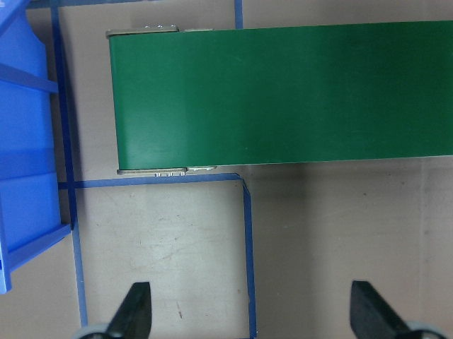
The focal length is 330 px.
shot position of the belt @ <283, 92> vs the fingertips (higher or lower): higher
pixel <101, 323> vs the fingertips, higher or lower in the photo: lower
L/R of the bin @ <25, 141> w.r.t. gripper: left
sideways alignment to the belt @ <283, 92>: right by 4.8 centimeters
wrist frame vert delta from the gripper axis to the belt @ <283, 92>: up by 12.1 centimeters
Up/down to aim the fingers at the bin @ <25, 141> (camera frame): up
